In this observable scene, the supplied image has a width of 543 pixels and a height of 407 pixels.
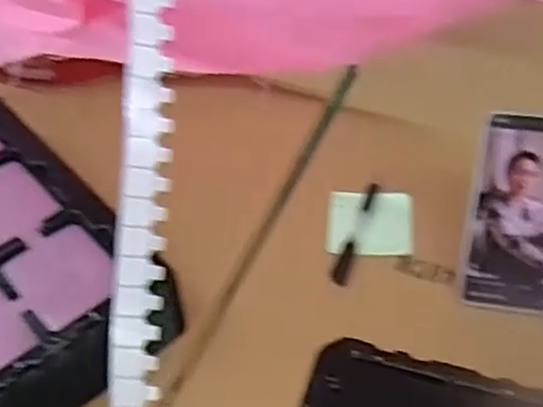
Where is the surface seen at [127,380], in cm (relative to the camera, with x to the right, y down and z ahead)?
(-9.3, 11.5, 49.5)

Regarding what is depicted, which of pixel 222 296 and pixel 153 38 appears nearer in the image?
pixel 153 38

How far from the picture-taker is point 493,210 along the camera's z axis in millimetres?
631

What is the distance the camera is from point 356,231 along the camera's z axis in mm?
712

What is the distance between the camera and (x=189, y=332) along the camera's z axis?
64.5 cm

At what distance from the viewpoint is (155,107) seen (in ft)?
1.607

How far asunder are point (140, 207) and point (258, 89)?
37.1 centimetres

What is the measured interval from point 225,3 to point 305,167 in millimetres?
188

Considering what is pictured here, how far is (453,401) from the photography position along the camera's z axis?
1.923 feet

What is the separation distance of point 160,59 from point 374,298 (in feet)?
0.993

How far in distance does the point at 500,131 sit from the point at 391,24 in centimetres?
23.2

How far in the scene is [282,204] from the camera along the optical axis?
2.446 ft

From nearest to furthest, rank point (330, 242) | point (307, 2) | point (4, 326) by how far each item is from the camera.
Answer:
point (4, 326) < point (330, 242) < point (307, 2)

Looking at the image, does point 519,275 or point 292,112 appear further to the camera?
point 292,112

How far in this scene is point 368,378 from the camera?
0.599 meters

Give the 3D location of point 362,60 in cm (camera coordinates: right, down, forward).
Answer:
(9.8, -15.4, 82.7)

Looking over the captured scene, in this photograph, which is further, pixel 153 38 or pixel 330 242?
pixel 330 242

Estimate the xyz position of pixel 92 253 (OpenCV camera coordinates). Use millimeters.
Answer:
(-146, 41, 623)

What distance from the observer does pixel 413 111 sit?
83.7 centimetres

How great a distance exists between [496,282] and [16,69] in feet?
1.799

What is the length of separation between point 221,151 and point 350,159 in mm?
143

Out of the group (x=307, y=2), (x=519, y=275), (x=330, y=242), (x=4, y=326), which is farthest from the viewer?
(x=307, y=2)

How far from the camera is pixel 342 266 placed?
68.4 centimetres
